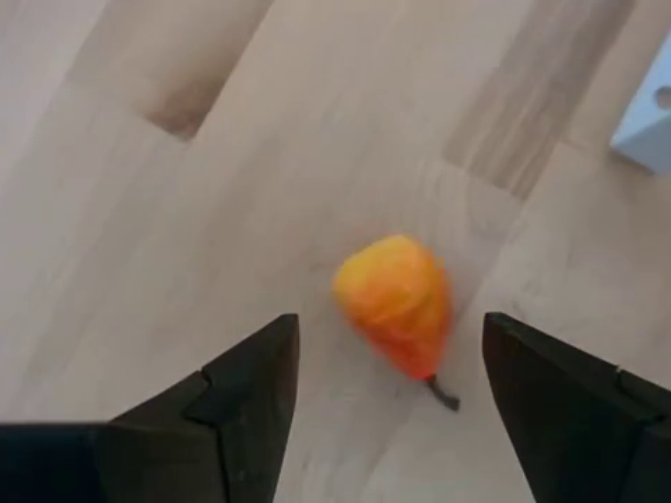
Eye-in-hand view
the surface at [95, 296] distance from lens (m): 0.141
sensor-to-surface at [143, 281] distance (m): 0.139
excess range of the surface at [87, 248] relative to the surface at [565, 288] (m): 0.020
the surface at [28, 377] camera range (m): 0.140
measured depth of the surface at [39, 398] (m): 0.139
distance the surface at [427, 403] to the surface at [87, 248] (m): 0.115
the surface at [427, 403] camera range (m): 0.124
